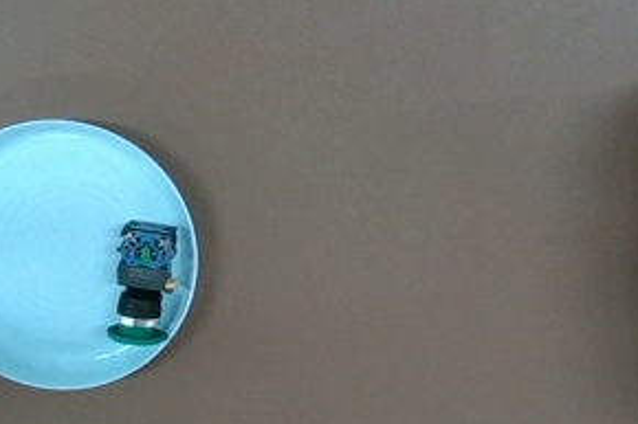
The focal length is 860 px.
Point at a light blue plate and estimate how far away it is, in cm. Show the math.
Location: (27, 214)
Endpoints: (58, 121), (58, 387)
Apparent size = 387 - 121 = 266 px
Physical size ≈ 18.2 cm
Distance = focal length · physical size / apparent size = 860 · 18.2 / 266 = 58.8 cm
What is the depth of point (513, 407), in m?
0.604
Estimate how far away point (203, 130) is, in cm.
57.5
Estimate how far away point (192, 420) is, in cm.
60.4
